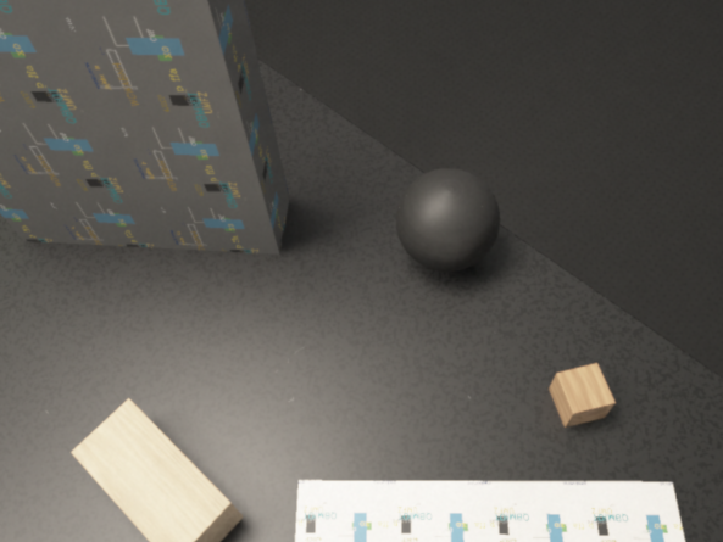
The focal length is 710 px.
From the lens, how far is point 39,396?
447mm

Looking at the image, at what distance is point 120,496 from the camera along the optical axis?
1.243 ft

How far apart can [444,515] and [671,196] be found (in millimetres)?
1408

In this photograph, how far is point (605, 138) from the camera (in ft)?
5.593

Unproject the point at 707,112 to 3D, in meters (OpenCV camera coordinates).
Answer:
(0.838, -0.384, 1.728)

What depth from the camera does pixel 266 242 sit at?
480 millimetres

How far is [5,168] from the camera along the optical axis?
0.431 meters

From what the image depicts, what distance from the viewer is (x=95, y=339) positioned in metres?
0.466

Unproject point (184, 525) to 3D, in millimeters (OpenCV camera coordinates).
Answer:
(-92, 132, 370)

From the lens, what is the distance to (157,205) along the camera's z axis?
17.77 inches

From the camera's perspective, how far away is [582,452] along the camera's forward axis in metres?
0.414

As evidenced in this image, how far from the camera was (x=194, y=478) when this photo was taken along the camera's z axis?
38.2cm

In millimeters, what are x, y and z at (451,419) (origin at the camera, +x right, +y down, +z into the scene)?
(54, 89, 427)

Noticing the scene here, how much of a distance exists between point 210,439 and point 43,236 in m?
0.198

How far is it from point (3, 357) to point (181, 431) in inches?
5.36
